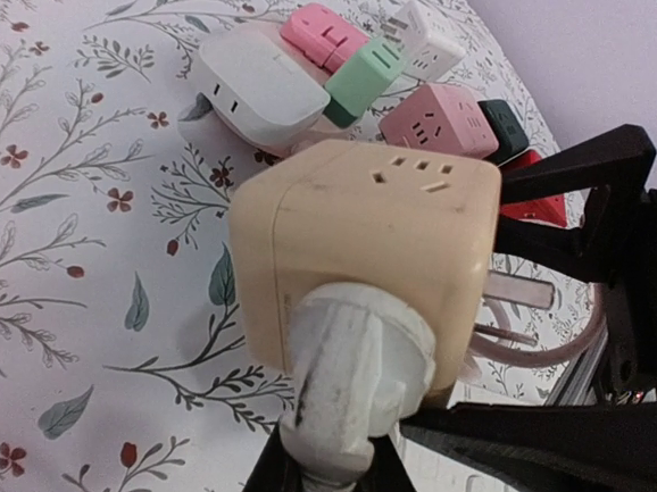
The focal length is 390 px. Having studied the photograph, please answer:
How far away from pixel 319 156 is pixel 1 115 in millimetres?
181

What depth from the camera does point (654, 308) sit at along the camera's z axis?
0.100 m

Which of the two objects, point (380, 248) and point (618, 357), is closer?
point (380, 248)

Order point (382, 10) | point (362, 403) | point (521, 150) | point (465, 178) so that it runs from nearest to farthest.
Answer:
point (362, 403)
point (465, 178)
point (521, 150)
point (382, 10)

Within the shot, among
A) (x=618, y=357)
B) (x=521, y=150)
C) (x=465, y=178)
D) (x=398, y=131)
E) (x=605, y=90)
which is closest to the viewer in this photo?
(x=465, y=178)

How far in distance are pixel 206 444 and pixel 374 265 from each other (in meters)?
0.139

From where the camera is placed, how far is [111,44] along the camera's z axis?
19.2 centimetres

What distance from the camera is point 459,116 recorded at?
0.845ft

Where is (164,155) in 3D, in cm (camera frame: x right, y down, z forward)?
(-8.8, -4.8, 19.2)

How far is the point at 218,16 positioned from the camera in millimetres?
245

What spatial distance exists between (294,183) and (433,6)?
53.9cm

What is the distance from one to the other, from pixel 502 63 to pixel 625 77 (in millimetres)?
223

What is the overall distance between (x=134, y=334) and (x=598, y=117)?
0.713m

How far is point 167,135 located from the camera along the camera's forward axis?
0.197 meters

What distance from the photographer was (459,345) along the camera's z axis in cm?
7.3

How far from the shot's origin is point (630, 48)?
0.448 m

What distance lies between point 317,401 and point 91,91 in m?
0.207

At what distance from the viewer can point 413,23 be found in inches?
12.10

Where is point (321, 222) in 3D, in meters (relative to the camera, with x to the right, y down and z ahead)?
(-0.001, -0.005, 0.074)

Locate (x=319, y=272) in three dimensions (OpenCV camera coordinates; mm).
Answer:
(-2, 5, 77)

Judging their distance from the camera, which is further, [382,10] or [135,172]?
[382,10]

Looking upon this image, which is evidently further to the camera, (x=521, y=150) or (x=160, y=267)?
(x=521, y=150)

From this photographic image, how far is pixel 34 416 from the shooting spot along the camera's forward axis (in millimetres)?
120
